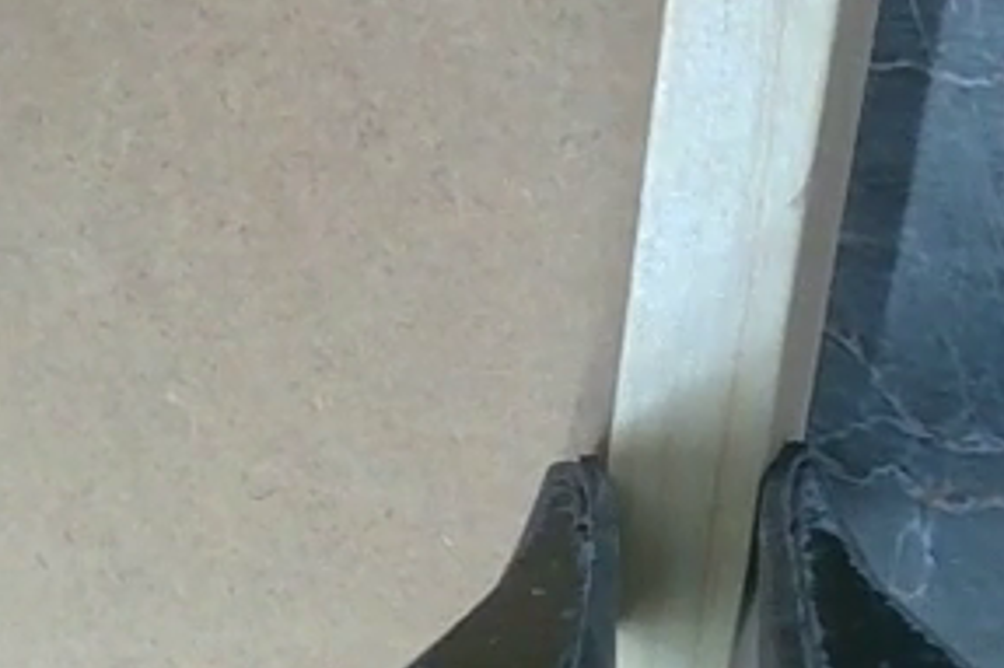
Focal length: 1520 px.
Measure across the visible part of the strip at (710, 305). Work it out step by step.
Physical size ≈ 1.7 cm
Edges: (631, 295), (815, 320)
Size in the image = √((815 - 631)² + (320 - 295)²) = 186 px
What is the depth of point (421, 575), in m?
0.166
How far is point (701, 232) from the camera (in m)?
0.138
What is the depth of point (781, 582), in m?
0.110
